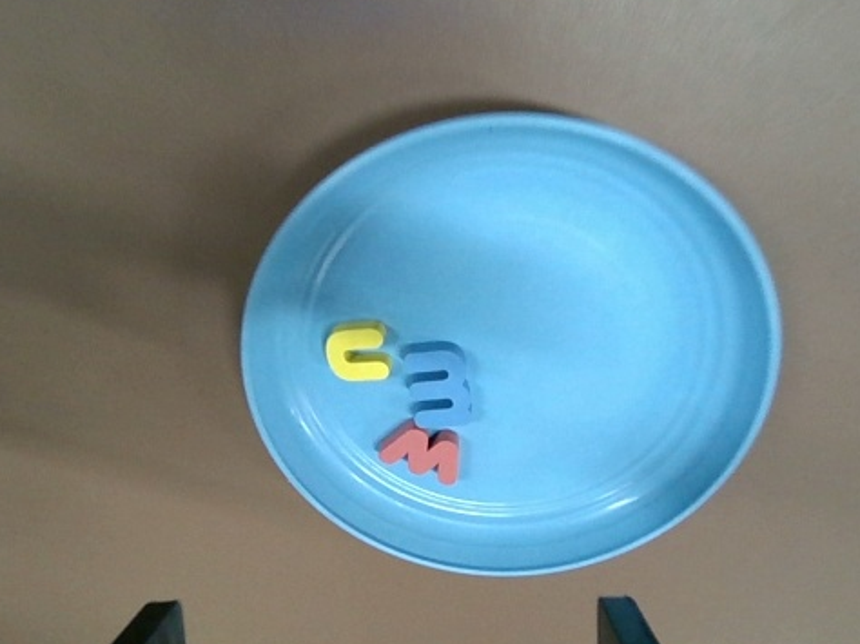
please estimate depth for the sky blue plate
(Unit: inches) Answer in a sentence.
I'd estimate 10.2 inches.
For my lab report, what is the width of the sky blue plate? (Unit: inches) Tell me briefly.
Best guess: 7.7 inches.
